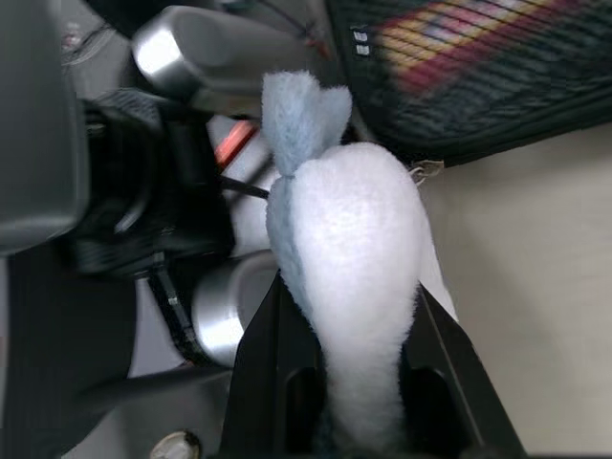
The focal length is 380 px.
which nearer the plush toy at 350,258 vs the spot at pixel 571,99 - the plush toy at 350,258
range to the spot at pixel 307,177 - 0.065 m
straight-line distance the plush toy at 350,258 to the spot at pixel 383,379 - 0.022 m
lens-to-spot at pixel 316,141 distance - 0.067 m
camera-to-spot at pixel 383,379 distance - 0.065 m
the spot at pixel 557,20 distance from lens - 0.153 m
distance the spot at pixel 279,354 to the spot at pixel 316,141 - 0.037 m
